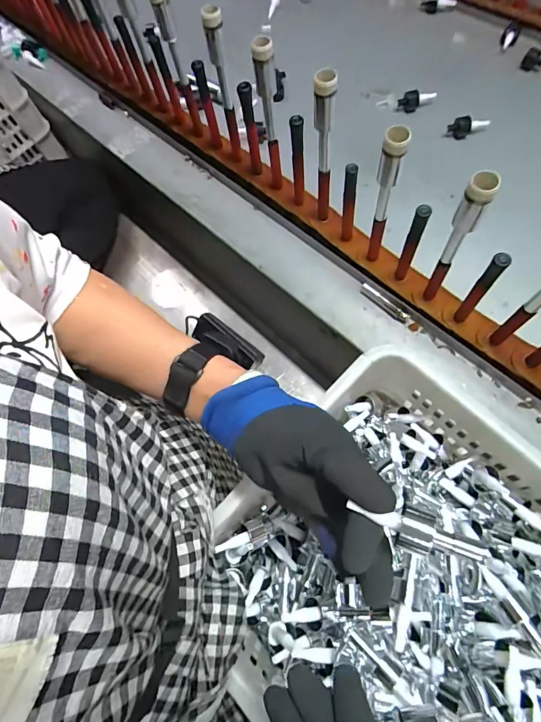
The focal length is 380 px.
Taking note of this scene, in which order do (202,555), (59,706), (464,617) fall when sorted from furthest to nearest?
(464,617) → (202,555) → (59,706)

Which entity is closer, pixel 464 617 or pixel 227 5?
pixel 464 617

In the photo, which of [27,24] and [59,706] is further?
[27,24]

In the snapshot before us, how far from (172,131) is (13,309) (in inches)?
27.57

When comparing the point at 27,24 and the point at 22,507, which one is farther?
the point at 27,24

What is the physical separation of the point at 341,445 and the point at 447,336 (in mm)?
336

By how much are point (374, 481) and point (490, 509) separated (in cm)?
24.6

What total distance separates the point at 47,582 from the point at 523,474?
443 millimetres

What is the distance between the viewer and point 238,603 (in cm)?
34.5

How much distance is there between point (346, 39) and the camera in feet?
3.094

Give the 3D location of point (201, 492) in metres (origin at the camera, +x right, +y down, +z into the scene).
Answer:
(-0.062, 0.117, 0.339)

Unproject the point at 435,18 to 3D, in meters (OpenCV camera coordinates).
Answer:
(0.375, -0.779, 0.869)

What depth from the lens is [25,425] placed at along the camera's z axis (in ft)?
0.471

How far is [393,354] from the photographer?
1.400 ft

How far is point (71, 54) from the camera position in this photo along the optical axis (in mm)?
847

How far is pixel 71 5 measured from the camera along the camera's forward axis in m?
0.713

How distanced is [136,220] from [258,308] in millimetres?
385

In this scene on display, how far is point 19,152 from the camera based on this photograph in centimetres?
89.4

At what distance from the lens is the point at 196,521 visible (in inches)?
12.32

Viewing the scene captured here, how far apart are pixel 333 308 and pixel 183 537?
392 mm

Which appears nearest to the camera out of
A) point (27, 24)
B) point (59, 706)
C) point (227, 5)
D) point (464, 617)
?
point (59, 706)

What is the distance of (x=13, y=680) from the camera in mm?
123

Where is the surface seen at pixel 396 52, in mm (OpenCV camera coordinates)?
(305, -746, 923)
